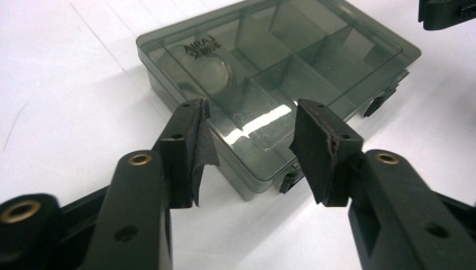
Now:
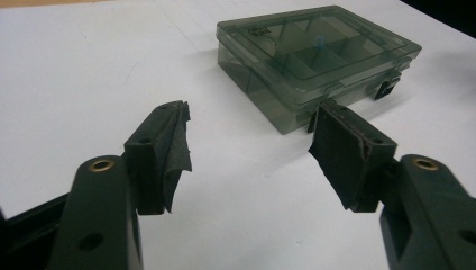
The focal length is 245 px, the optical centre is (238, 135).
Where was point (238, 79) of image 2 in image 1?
hidden
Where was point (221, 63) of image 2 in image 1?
[156, 89]
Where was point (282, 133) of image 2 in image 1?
[245, 199]
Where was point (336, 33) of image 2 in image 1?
[312, 27]
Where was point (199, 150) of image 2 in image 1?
hidden
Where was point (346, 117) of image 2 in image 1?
on the gripper
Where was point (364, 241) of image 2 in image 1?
out of view
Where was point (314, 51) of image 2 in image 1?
[284, 63]
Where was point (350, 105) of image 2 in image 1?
hidden
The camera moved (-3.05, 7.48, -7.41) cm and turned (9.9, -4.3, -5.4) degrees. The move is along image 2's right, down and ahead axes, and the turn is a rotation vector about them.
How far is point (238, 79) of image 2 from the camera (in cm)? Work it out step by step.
Same point in image 1: hidden, so can't triangulate
Estimated depth: about 26.1 cm
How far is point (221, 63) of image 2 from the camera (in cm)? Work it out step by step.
Same point in image 1: (156, 89)
Lens distortion: small
With the camera's turn undone = (156, 89) rotated by (-9.9, 4.3, 5.4) degrees = (180, 126)
Shift in y = 126 - 63 = 63 px
Pixels from centre = 126 - 135 = -9 px
Depth = (focal length * move down - pixels from centre * move ahead) / shift = (245 * 7.48 - (-9) * (-7.41)) / 63 = (1832.6 - 66.69) / 63 = 1765.91 / 63 = 28.0 cm
